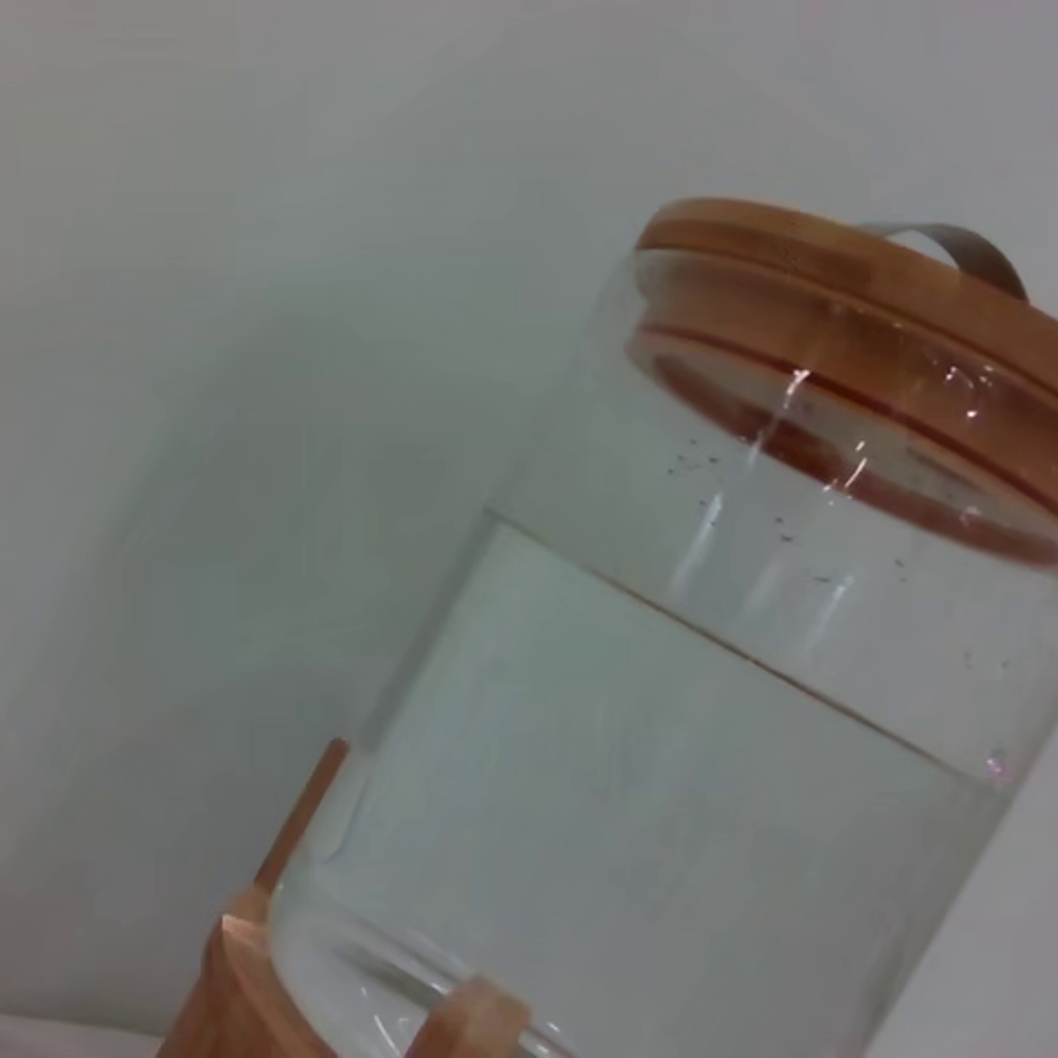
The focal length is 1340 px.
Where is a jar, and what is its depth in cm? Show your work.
Pixel: (708, 730)
Edge pixels: (464, 580), (962, 881)
Apparent size = √((962 - 464)² + (881 - 580)²) = 582 px
Physical size ≈ 12.9 cm
Distance from the camera = focal length × physical size / apparent size = 1340 × 12.9 / 582 = 29.7 cm
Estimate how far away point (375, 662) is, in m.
0.46
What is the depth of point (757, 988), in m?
0.29
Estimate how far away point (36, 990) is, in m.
0.45
